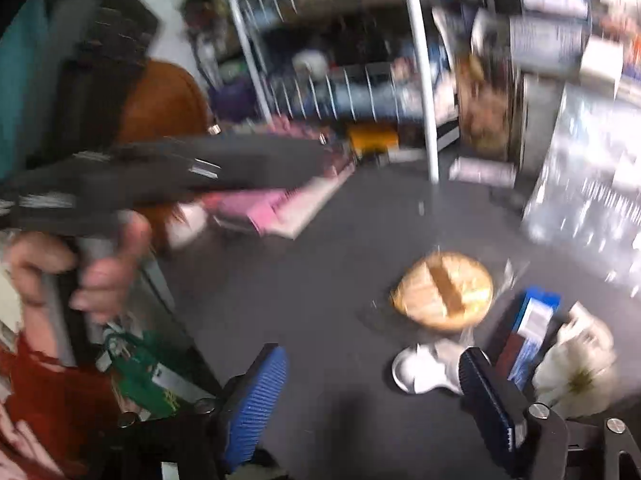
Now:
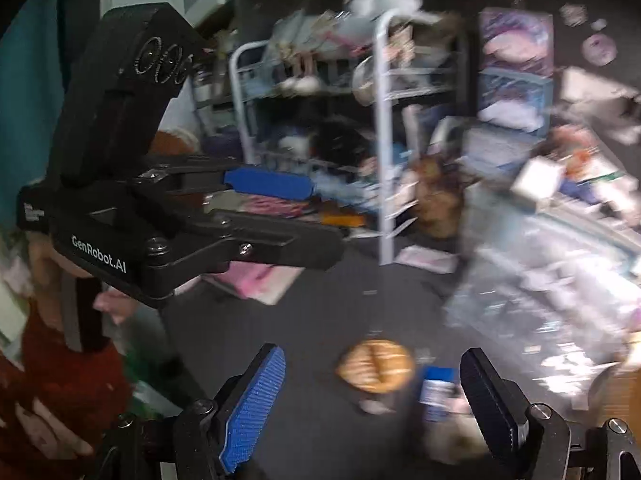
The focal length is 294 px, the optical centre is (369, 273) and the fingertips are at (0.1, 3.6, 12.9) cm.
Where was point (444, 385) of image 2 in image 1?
[544, 309]
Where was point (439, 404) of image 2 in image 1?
[537, 335]
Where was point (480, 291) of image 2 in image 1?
[561, 193]
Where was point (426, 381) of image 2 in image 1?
[522, 303]
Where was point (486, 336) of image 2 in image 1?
[575, 248]
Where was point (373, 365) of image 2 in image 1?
[438, 291]
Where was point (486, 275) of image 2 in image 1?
[565, 174]
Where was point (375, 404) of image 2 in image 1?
[444, 344]
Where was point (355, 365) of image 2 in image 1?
[414, 292]
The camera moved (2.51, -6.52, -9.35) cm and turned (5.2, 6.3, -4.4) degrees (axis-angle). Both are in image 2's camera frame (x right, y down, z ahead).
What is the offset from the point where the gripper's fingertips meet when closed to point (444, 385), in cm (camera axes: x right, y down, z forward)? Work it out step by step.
Match in image 1: (544, 309)
Lens distortion: too large to triangulate
Depth by eye: about 29.1 cm
Right of the camera: about 8.0 cm
Down from the camera: about 12.0 cm
From the fingertips = (right, down, depth) - fingertips = (8.0, 12.0, 29.1) - (0.1, 3.6, 12.9) = (7.9, 8.4, 16.2) cm
Between the fingers? no
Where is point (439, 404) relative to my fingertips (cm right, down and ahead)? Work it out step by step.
Match in image 1: (537, 335)
Lens distortion: too large to triangulate
Depth by eye: about 27.5 cm
Right of the camera: about 7.2 cm
Down from the camera: about 13.4 cm
From the fingertips = (right, down, depth) - fingertips = (7.2, 13.4, 27.5) - (0.1, 3.6, 12.9) = (7.1, 9.8, 14.6) cm
Between the fingers? no
